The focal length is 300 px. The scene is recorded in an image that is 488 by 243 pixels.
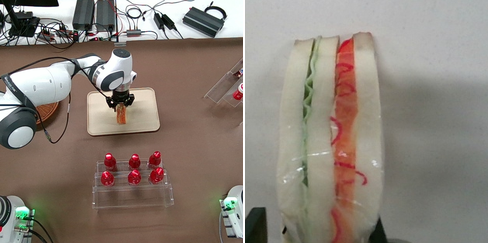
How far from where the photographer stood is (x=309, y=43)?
0.580ft

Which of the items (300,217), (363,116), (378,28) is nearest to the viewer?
(300,217)

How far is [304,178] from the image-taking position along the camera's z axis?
5.33 inches

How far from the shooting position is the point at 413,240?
0.726 feet

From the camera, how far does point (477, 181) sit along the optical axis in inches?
8.17

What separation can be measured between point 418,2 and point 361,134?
84 millimetres

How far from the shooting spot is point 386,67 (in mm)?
184

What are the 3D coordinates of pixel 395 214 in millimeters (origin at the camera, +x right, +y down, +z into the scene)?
(20, 66, 214)

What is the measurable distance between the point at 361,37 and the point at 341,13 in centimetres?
1.8

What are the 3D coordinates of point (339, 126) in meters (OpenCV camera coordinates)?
(-0.014, 0.003, 0.148)

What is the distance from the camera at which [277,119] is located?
0.193 metres

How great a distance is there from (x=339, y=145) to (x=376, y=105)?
0.029 meters

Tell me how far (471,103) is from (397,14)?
7.0 centimetres

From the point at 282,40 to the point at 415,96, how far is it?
3.46 inches

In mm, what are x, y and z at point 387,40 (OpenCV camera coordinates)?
(12, -48, 179)

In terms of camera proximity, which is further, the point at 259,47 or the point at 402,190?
the point at 402,190

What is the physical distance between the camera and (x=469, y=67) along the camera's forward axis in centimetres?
18.5

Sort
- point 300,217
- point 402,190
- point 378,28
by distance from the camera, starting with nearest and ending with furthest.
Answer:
1. point 300,217
2. point 378,28
3. point 402,190

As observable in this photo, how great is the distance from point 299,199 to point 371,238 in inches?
1.38

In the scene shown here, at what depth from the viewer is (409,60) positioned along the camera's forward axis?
183 millimetres

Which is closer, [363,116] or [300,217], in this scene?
[300,217]

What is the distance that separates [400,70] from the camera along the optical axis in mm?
185
